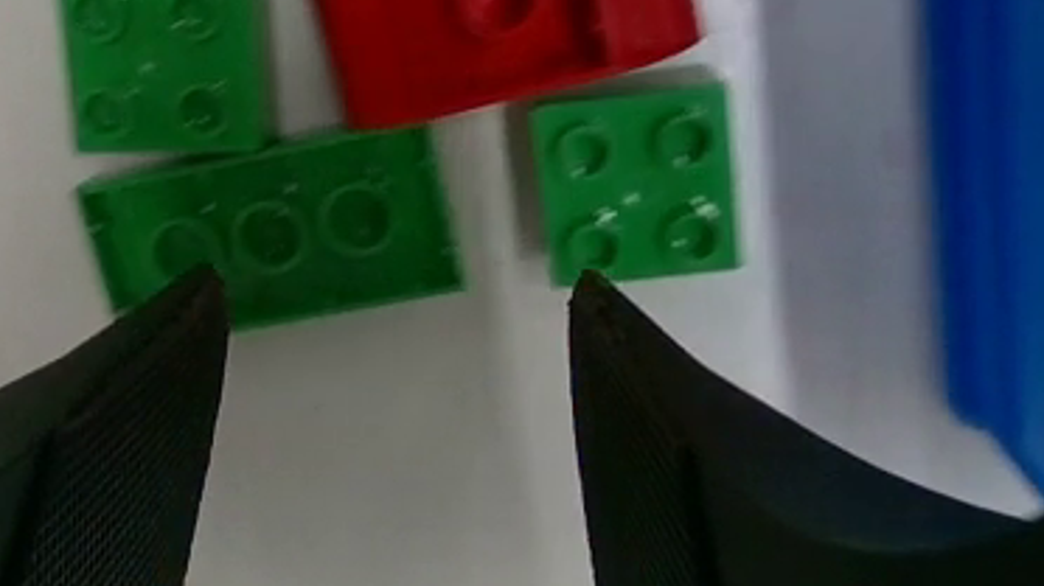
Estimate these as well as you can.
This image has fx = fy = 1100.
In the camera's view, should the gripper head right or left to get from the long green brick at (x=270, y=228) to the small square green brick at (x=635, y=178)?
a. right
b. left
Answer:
a
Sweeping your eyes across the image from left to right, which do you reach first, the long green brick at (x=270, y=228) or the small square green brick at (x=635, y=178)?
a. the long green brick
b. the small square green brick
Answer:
a
